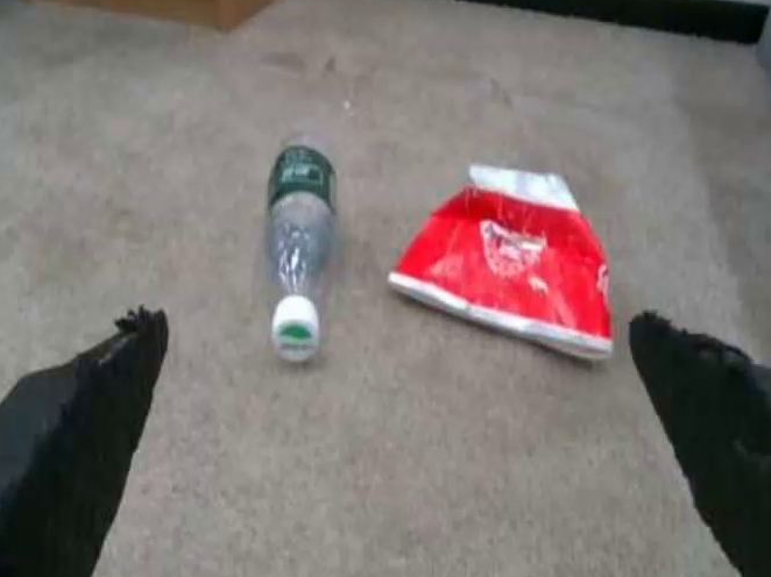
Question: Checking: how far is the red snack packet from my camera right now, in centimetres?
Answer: 41.8 cm

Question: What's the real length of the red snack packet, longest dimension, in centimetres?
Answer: 13.7 cm

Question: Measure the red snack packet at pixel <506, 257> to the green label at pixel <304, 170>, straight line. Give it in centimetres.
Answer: 15.9 cm

